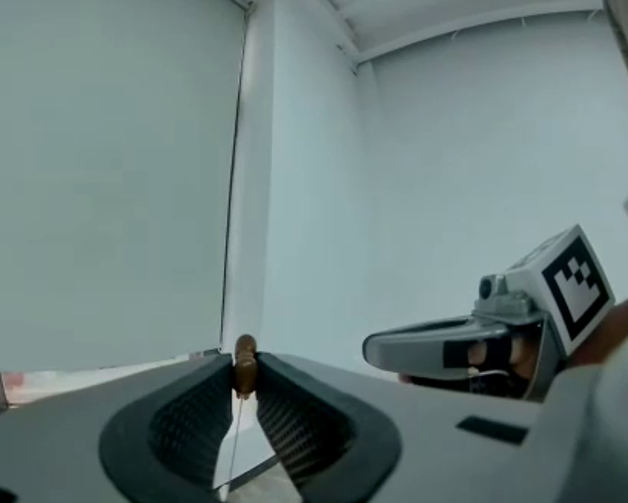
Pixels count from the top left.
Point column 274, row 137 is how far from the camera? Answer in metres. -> It's 0.84 m away.
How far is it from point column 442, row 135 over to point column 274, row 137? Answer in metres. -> Roughly 1.22 m.
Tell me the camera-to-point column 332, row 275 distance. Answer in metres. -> Roughly 1.21 m.
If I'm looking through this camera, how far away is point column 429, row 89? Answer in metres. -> It's roughly 1.45 m from the lens.
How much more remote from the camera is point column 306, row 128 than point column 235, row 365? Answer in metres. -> by 0.93 m
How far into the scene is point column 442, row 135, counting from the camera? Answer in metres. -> It's about 1.43 m away.
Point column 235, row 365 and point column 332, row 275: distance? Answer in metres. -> Approximately 1.12 m.
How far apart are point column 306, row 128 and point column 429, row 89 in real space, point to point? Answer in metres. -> Roughly 1.12 m in a straight line.
